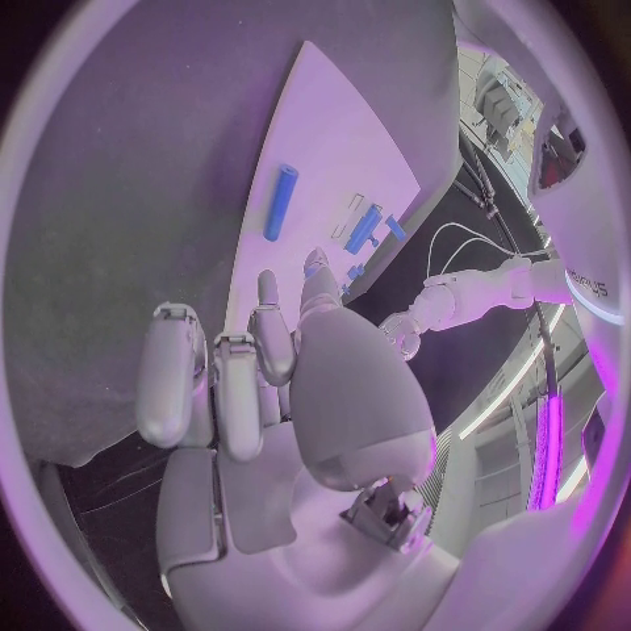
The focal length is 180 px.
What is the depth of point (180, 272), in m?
0.118
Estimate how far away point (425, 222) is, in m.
0.636
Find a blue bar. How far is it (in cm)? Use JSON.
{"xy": [288, 176], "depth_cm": 10.3}
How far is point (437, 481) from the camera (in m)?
1.086
